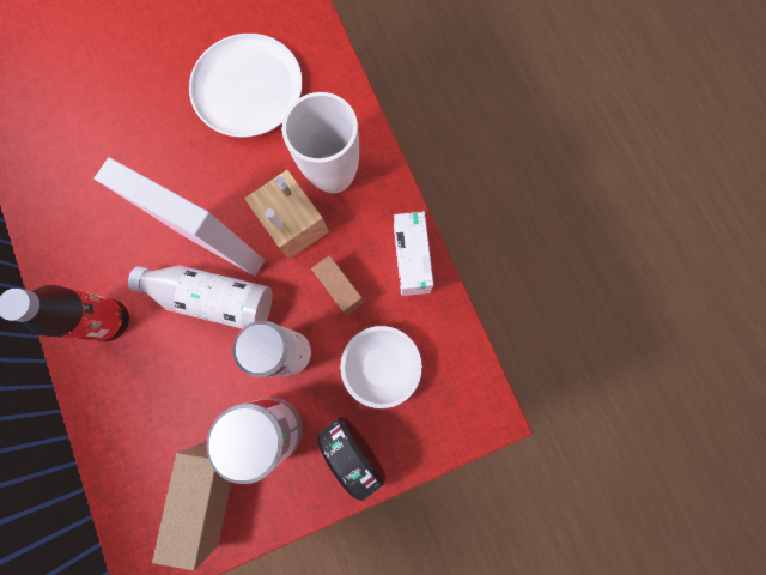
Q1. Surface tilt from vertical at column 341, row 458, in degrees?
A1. 77

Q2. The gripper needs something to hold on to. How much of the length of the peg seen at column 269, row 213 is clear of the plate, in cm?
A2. 4.2

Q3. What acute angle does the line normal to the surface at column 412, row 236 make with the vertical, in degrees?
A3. 0

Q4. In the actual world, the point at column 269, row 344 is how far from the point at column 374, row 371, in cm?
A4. 16.3

